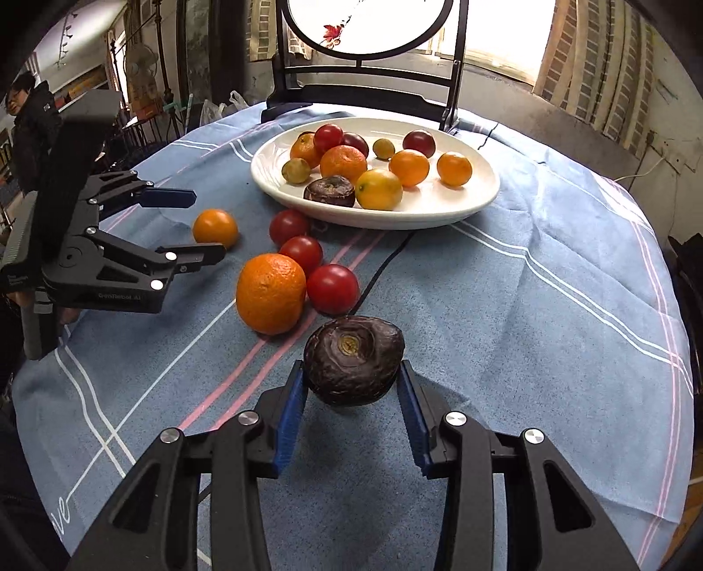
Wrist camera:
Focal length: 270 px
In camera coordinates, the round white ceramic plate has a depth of 23 centimeters.
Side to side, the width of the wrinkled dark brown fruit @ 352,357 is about 4 centimeters.
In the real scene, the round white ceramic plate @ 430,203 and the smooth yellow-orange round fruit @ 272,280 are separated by 17 centimeters, point to point.
